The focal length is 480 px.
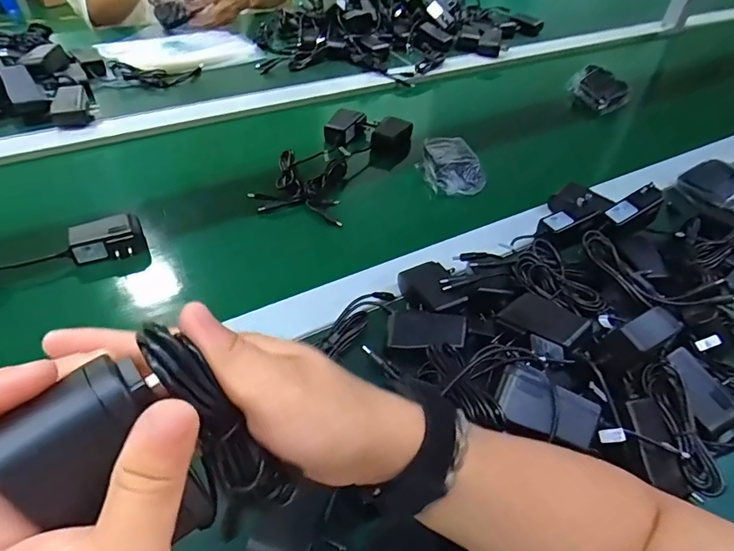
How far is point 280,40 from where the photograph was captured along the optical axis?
3.354 feet

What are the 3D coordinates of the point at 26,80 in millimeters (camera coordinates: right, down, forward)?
(-491, -281, 696)

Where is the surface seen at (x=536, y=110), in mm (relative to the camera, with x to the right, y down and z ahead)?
(362, -352, 1032)

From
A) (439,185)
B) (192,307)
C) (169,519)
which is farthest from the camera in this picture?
(439,185)

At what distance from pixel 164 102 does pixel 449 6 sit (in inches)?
25.32

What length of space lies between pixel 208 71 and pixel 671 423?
0.843m

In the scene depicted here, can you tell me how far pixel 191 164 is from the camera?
0.784 m

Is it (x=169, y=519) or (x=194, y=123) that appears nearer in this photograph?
(x=169, y=519)

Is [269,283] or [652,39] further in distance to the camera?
[652,39]

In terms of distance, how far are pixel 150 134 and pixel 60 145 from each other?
0.125 meters

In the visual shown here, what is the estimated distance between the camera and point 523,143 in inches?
44.00

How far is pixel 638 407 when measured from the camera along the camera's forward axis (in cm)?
36.4

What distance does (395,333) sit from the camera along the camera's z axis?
0.434 meters

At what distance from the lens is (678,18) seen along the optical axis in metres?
1.231

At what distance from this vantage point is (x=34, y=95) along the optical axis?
0.694 m

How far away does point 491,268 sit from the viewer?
478mm

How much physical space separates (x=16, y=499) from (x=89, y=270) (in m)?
0.440

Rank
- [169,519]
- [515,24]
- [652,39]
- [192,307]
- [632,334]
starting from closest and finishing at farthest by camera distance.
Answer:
[169,519] → [192,307] → [632,334] → [515,24] → [652,39]

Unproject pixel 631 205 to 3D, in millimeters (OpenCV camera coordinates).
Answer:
(297, -78, 544)

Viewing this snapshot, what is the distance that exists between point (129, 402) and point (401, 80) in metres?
0.841

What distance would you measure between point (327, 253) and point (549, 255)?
0.396m

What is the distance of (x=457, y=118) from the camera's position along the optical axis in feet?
3.898

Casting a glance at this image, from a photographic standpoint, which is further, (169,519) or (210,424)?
(210,424)
